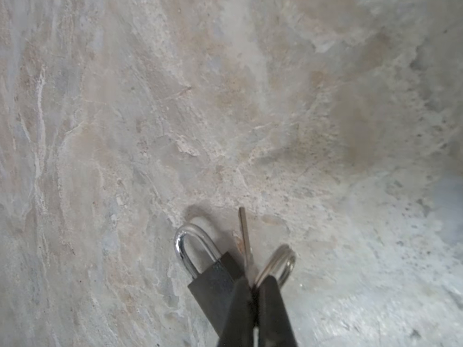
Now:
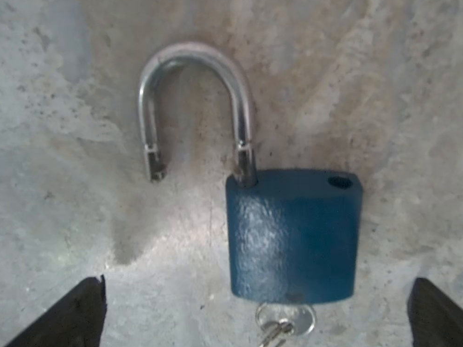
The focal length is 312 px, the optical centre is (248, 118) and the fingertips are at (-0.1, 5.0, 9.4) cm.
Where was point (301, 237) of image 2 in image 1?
out of view
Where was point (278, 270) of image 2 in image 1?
out of view
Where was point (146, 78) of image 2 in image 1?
out of view
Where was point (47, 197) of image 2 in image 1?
[413, 334]
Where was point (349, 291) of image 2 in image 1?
out of view
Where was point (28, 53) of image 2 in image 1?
[409, 217]
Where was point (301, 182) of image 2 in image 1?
out of view
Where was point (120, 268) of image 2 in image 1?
out of view
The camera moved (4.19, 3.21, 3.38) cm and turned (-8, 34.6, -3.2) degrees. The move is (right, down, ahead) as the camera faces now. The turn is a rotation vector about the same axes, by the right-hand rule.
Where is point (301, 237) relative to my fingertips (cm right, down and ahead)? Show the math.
In image 1: out of view, so can't triangulate
Depth ≈ 8.5 cm
Right of the camera ≈ 1.4 cm
Down from the camera ≈ 3.0 cm
Offset = (right, down, depth) − fingertips = (1.4, 3.0, 8.5) − (-0.1, 5.0, 9.4) = (1.5, -2.0, -0.9) cm
Would closing now pinch that exact spot? no
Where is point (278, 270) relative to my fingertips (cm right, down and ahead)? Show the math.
In image 1: out of view, so can't triangulate
Depth ≈ 8.8 cm
Right of the camera ≈ 0.9 cm
Down from the camera ≈ 4.0 cm
Offset = (right, down, depth) − fingertips = (0.9, 4.0, 8.8) − (-0.1, 5.0, 9.4) = (1.0, -1.0, -0.6) cm
Would closing now pinch that exact spot? maybe
